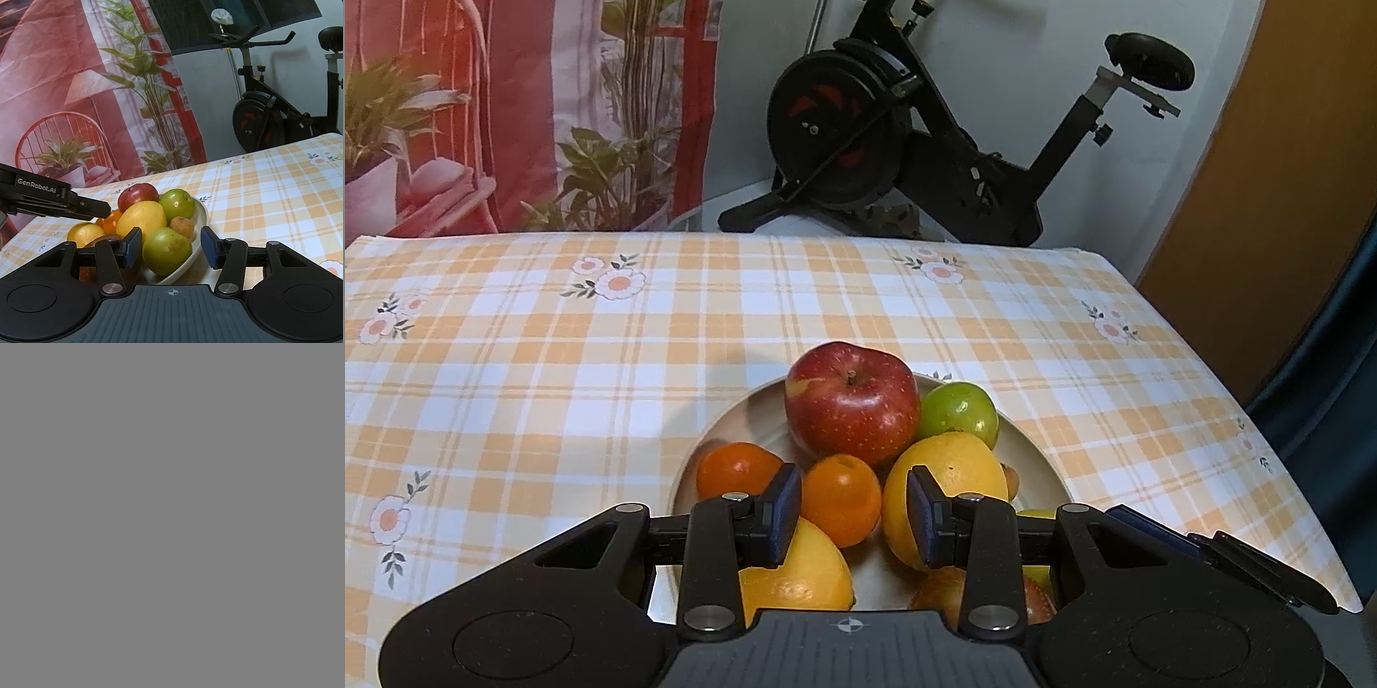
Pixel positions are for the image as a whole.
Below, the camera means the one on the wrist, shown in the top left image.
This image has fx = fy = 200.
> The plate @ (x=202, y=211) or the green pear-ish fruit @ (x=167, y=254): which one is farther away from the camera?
plate
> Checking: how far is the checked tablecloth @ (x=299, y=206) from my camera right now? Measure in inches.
7.7
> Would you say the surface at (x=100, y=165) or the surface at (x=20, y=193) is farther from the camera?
surface at (x=100, y=165)
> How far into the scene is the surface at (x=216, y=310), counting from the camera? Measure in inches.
1.8
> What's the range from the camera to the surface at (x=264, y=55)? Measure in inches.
45.0
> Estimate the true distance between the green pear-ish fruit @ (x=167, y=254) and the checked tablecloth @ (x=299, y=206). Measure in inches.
6.4
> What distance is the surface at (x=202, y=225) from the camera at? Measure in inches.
8.3
